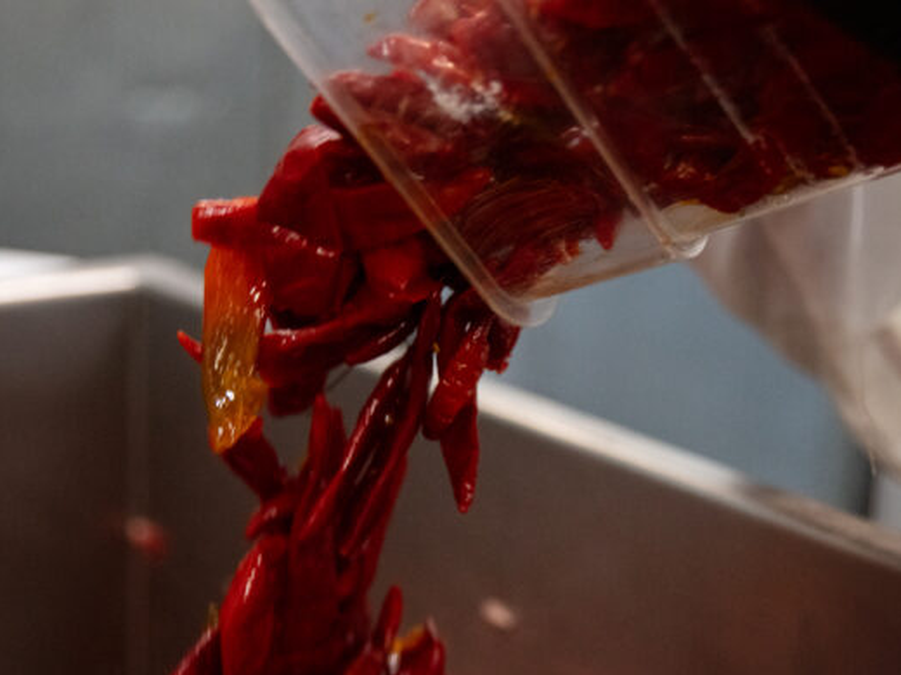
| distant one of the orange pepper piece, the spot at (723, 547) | the spot at (723, 547) |
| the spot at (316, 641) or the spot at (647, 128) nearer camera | the spot at (647, 128) |
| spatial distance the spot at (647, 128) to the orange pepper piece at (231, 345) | 228 mm |
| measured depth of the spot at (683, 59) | 839 mm |
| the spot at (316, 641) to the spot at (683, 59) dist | 406 mm |
